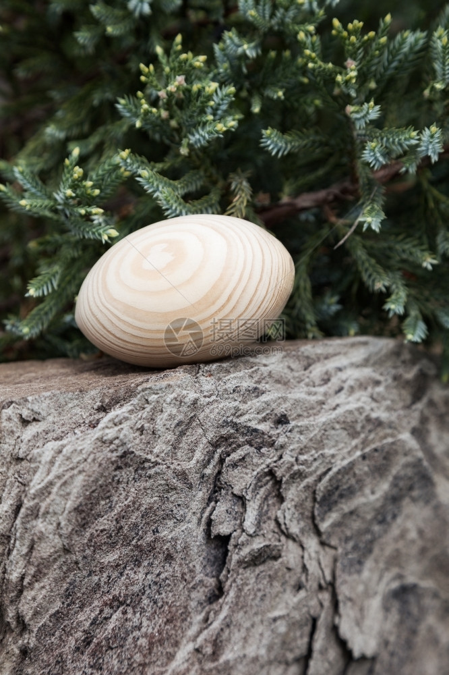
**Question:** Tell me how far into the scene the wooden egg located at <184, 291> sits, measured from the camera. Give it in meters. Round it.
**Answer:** 0.19 m

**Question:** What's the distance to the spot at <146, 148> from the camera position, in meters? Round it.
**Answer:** 0.27 m

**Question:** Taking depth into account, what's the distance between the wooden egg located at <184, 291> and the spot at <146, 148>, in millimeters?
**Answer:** 103 mm

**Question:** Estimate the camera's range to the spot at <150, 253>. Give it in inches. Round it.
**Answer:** 8 in

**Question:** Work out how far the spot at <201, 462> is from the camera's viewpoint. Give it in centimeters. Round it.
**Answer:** 20 cm

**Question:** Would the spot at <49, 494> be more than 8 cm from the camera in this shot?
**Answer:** yes

